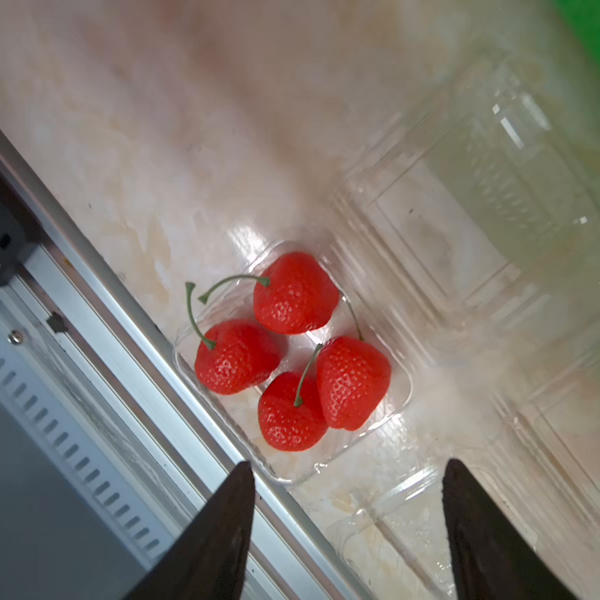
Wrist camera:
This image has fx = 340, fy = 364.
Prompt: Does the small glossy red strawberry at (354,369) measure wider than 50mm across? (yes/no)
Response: No

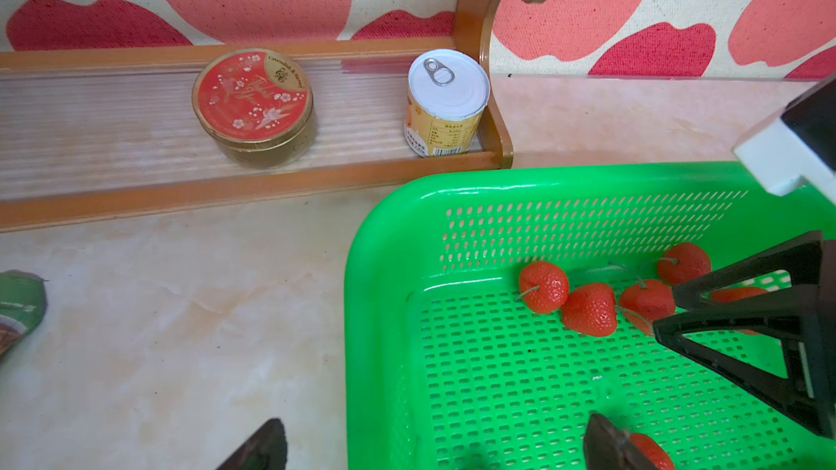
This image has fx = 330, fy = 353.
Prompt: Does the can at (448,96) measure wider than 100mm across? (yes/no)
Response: No

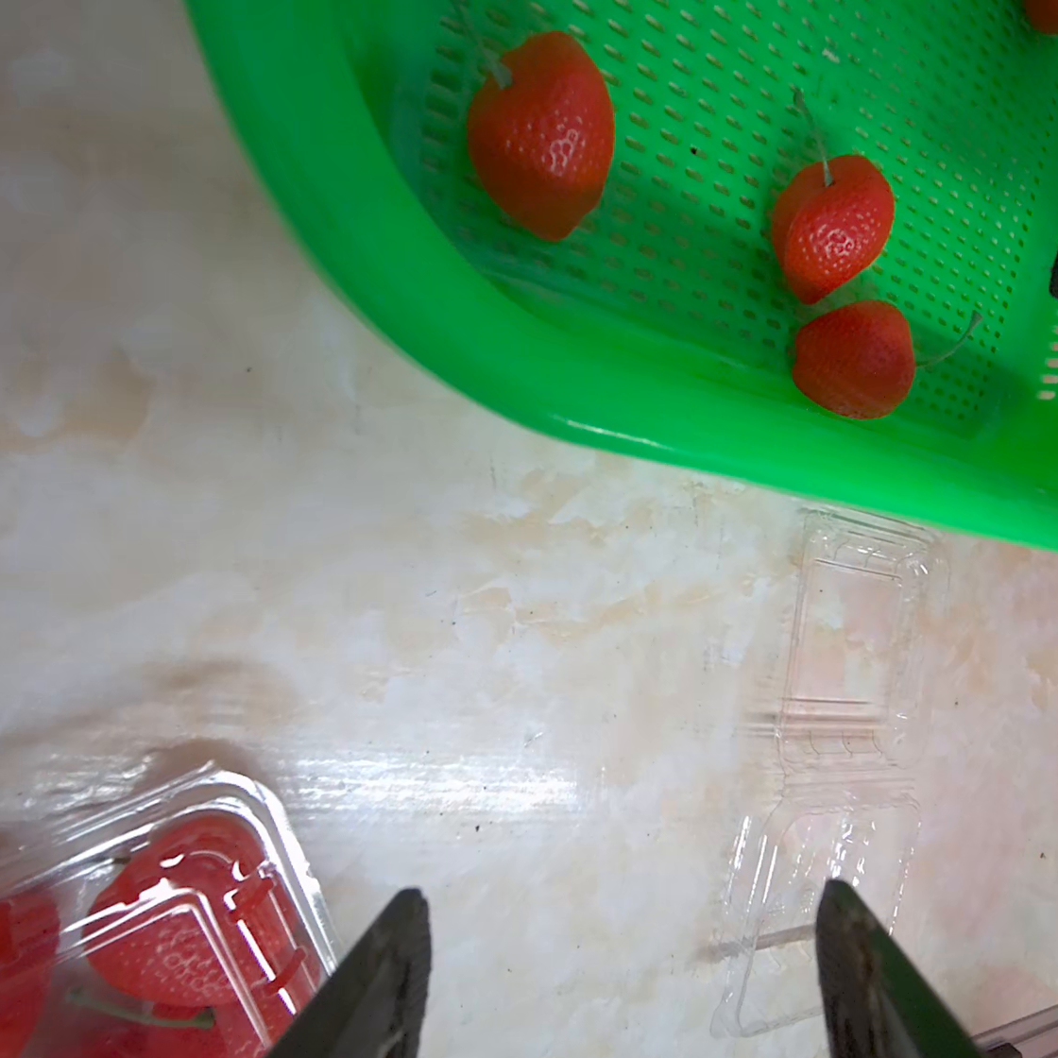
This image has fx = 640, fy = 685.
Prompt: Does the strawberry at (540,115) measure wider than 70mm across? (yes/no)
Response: No

